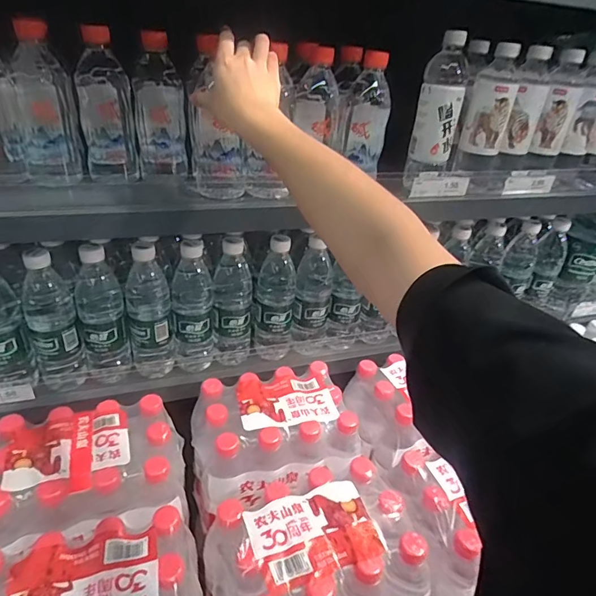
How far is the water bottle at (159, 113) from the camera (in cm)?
63.8
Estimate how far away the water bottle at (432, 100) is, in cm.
66.6
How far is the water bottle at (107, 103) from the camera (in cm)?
61.1
